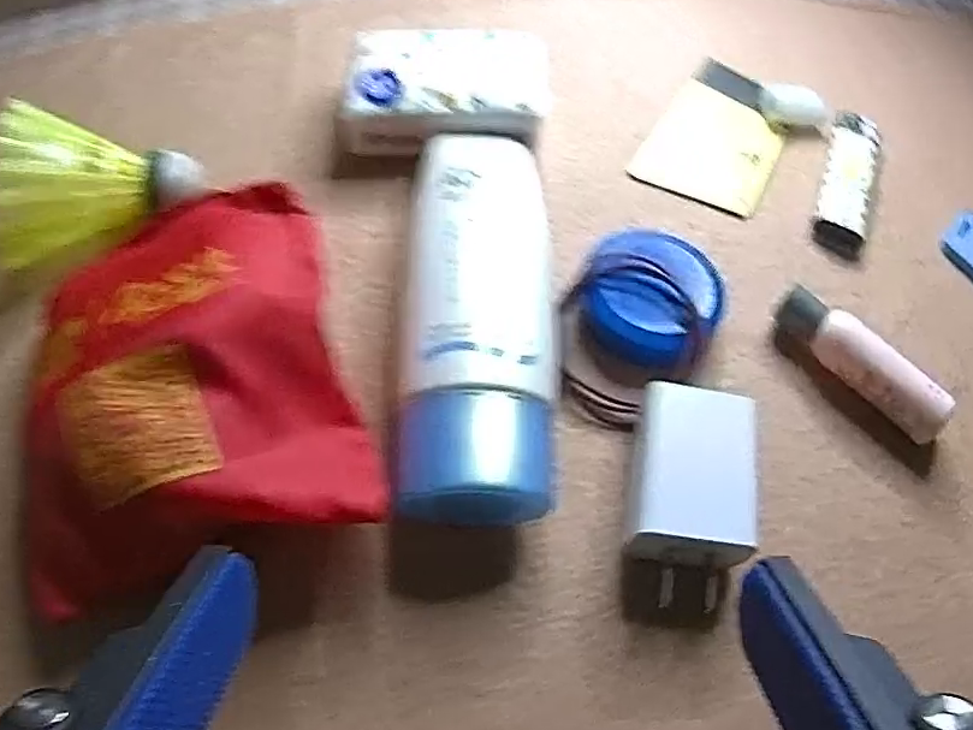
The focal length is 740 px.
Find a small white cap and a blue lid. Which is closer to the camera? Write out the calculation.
Small white cap: at (789, 107), depth ≈ 34.3 cm
Blue lid: at (635, 319), depth ≈ 26.7 cm
Comparison: 26.7 < 34.3
Closer to the camera: blue lid
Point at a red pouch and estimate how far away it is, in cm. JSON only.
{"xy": [188, 395], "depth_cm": 20.5}
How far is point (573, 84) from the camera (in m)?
0.354
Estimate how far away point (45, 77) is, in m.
0.352
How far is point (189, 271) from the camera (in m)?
0.224
